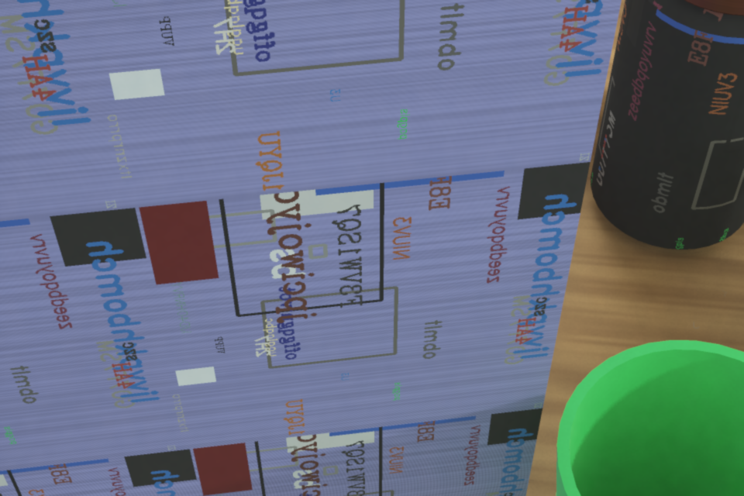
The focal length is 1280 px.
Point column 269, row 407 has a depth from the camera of 12.4 inches.
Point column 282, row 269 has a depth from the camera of 10.7 inches.
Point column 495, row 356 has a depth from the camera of 12.2 inches.
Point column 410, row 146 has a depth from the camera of 9.8 inches.
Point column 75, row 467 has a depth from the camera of 12.8 inches.
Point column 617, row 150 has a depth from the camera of 18.1 inches.
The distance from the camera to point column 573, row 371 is 17.7 inches.
